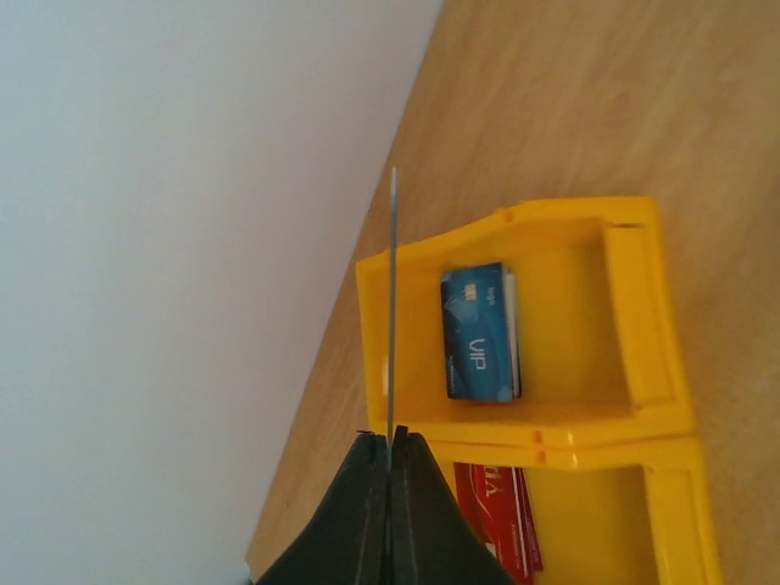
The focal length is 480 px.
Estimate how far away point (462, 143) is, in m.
0.366
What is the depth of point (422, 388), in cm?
33.3
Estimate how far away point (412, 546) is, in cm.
5.8
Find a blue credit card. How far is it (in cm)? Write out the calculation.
Pixel: (478, 347)
Endpoints: (473, 267), (483, 400)
Apparent size = sqrt((483 - 473)**2 + (400 - 267)**2) = 133 px
Actual size ~ 9.1 cm
Depth = focal length * actual size / apparent size = 480 * 9.1 / 133 = 32.8 cm
